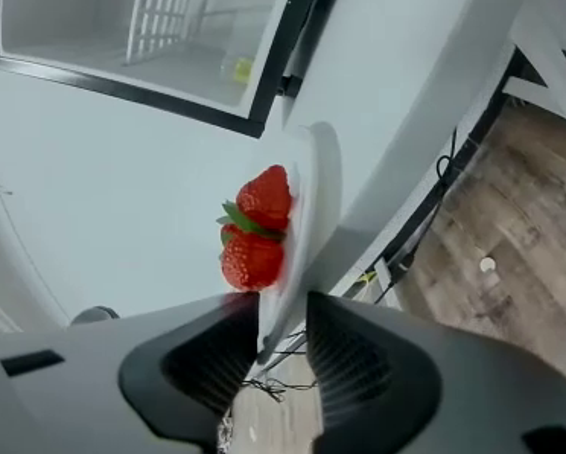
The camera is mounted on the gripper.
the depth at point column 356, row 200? 0.079 m
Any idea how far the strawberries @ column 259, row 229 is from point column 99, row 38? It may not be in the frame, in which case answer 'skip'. 0.477 m
